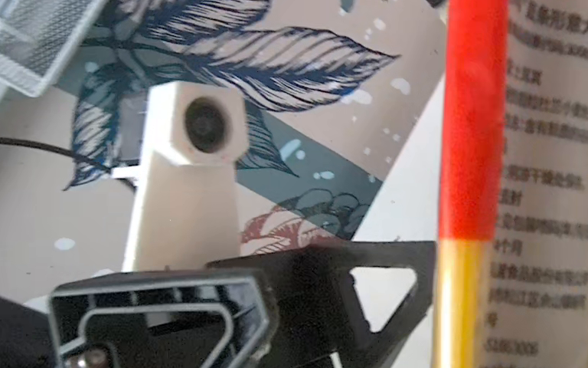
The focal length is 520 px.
Query: From the camera, how far is the surface at (159, 290)? In centimeters, please. No need to be exact.
Result: 17
Query: What's the straight distance from the surface at (180, 62) over to the surface at (261, 162)? In centimeters, please. No need to be exact.
Result: 13
Query: Find the distance between the surface at (310, 175) and the camera. In centimeters, please. No need to be exact.
Result: 66
Query: What is the true 3D distance from the surface at (159, 290) to the surface at (24, 273)? In centimeters, please. No need to be exact.
Result: 51
Query: Which lies at the greater depth: the surface at (150, 172) or the surface at (180, 62)?
Result: surface at (180, 62)
